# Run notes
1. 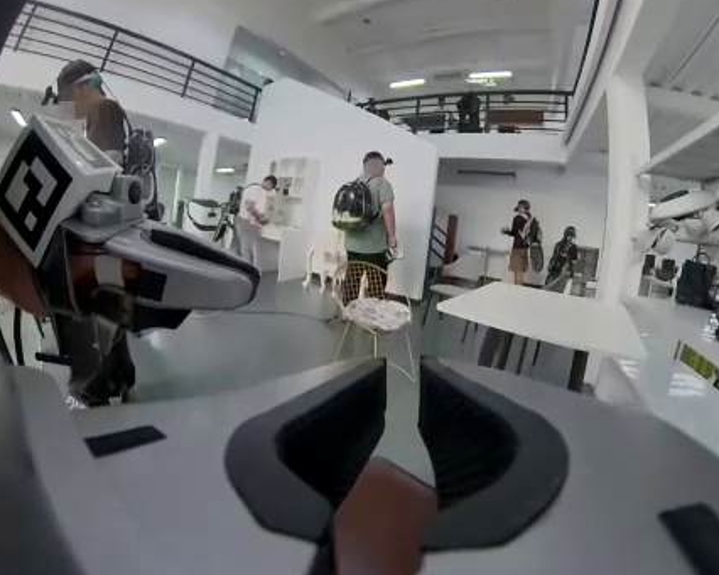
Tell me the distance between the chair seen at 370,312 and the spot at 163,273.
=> 1.49 m.
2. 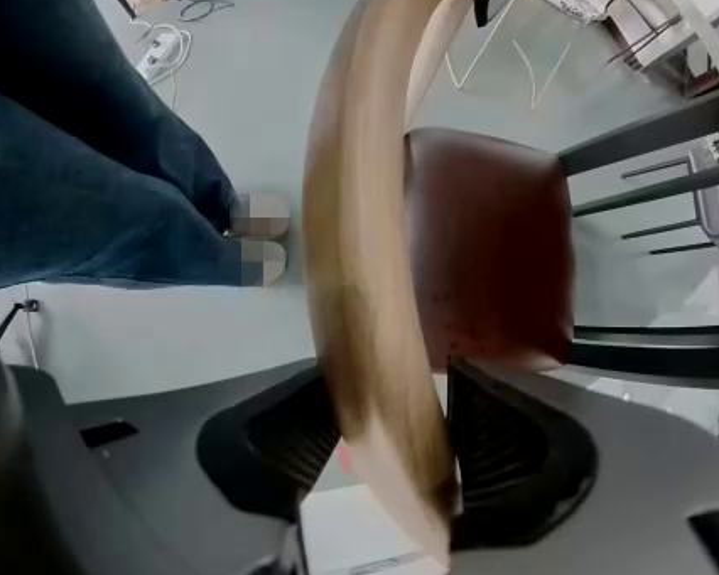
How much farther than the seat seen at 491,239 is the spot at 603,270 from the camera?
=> 0.53 m.
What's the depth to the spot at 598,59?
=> 0.73 m.
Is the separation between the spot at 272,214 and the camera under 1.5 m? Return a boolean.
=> True
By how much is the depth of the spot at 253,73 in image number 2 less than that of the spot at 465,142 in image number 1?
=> 2.93 m.
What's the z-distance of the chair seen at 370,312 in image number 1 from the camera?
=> 1.60 m.
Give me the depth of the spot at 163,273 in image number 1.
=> 0.13 m.
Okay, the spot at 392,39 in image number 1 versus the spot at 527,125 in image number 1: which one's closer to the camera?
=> The spot at 527,125 in image number 1.
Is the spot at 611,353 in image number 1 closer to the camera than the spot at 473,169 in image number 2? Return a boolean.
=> False
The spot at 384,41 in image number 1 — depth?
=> 4.24 m.
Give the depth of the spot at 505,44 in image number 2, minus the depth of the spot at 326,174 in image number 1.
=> -2.76 m.
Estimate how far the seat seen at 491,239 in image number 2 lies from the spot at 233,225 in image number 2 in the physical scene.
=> 0.68 m.
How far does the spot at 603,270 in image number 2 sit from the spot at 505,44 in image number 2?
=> 1.17 m.
